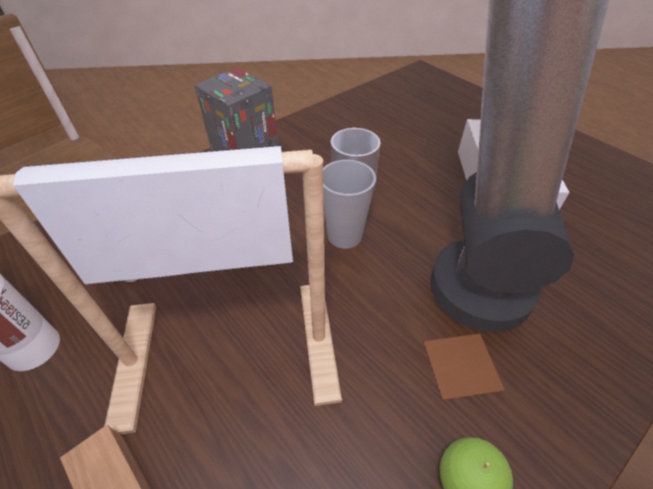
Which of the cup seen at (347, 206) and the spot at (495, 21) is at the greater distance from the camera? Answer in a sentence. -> Seen from the camera, of the cup seen at (347, 206) and the spot at (495, 21) the further one is the cup seen at (347, 206).
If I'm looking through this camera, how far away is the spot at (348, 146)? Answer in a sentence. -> In this image, the depth of the spot at (348, 146) is roughly 26.8 in.
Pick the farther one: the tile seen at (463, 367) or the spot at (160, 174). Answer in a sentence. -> Between the spot at (160, 174) and the tile seen at (463, 367), the one that lies farther from the camera is the tile seen at (463, 367).
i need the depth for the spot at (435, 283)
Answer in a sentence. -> The depth of the spot at (435, 283) is 20.8 in.
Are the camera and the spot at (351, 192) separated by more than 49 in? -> No.
